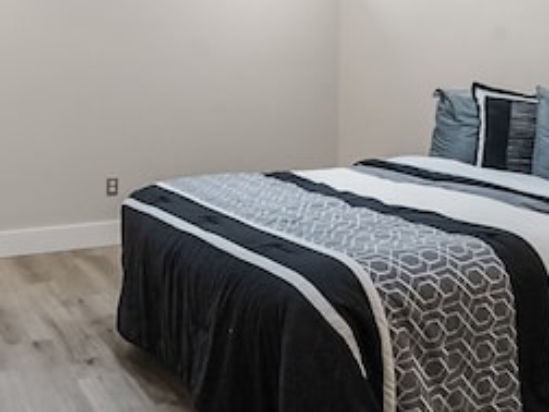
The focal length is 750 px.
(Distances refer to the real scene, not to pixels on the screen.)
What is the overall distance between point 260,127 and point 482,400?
3.37 m

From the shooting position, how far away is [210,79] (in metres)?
5.05

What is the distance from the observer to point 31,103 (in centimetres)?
451

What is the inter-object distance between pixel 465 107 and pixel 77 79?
2365mm

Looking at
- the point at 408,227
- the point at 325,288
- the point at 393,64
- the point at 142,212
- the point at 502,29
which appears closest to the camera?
the point at 325,288

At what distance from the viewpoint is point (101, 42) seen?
15.3ft

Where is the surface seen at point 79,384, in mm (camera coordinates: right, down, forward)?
(-713, 642, 2861)

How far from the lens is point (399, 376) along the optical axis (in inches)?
79.8

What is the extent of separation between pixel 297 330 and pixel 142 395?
1.06 m

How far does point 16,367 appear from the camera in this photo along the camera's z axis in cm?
302

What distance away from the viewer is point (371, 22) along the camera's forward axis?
16.7 feet

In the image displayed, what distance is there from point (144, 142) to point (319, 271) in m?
3.05

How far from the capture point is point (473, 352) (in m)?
2.15

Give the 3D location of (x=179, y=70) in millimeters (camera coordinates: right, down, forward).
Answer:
(-631, -904, 4937)

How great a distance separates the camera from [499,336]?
86.3 inches

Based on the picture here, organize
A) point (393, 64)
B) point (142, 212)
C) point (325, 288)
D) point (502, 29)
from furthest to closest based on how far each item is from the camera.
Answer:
point (393, 64), point (502, 29), point (142, 212), point (325, 288)

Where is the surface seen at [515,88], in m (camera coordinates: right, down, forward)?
(1.31, -0.64, 4.03)

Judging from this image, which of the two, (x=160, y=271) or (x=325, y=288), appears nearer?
(x=325, y=288)

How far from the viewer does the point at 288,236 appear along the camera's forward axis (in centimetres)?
241

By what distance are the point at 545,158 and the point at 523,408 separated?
1393 mm

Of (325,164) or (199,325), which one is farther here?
(325,164)

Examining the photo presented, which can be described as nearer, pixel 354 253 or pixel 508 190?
pixel 354 253

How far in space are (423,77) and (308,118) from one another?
3.45ft
